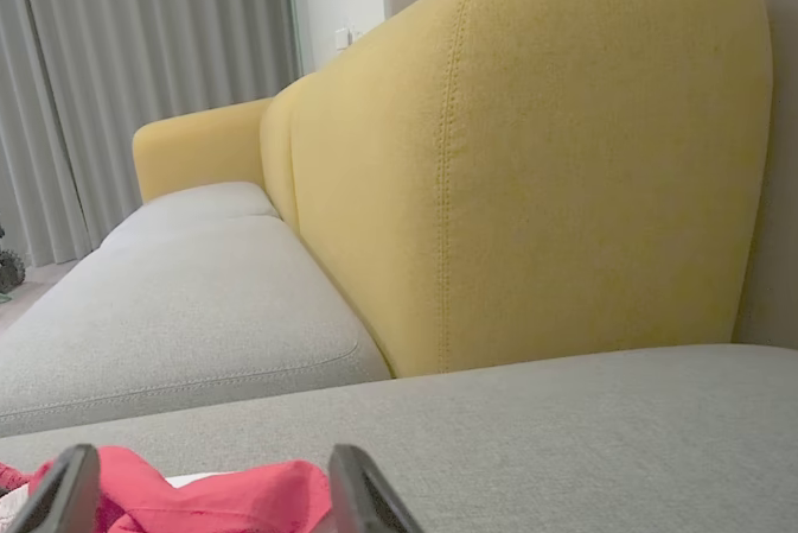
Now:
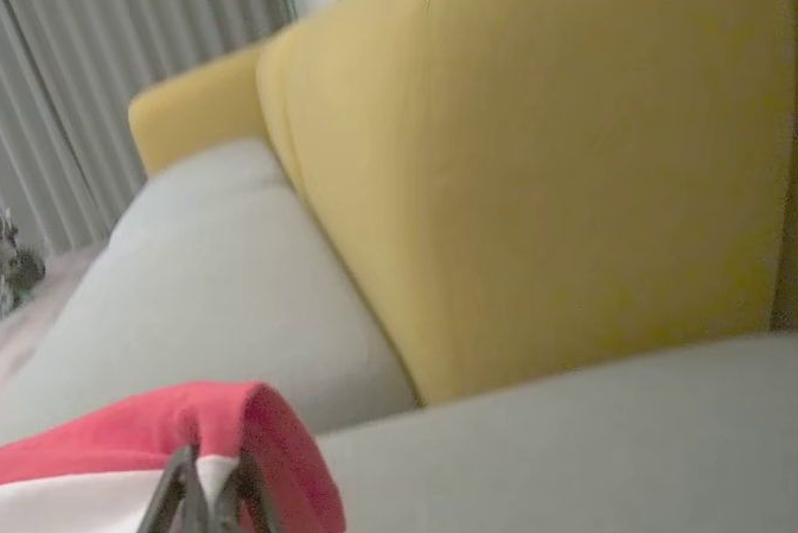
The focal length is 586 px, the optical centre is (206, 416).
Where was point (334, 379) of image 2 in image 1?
[322, 358]
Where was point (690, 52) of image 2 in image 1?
[681, 84]
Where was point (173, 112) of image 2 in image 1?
[176, 146]
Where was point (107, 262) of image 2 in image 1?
[92, 261]
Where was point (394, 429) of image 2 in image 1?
[385, 380]
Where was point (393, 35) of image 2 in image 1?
[424, 33]
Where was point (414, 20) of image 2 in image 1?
[446, 19]
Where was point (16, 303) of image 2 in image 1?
out of view
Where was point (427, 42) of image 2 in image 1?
[456, 38]
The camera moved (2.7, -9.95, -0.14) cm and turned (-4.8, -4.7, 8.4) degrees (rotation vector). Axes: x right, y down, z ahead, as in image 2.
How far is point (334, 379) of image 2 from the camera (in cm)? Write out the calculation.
In image 1: (322, 358)
Lens distortion: small
Corrected for the turn = (322, 358) rotated by (4.8, 4.7, -8.4) degrees = (361, 286)
Disparity in y = 286 - 379 = -93 px
Pixels from centre = 286 - 416 = -130 px
Depth = (focal length × move down - pixels from centre × move ahead) / disparity = (586 × (-9.95) - (-130) × (-0.14)) / (-93) = (-5830.7 - 18.2) / (-93) = -5848.9 / (-93) = 62.9 cm
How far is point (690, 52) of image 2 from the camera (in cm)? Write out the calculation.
In image 1: (681, 84)
Lens distortion: too large to triangulate
Depth by eye ≈ 39.5 cm
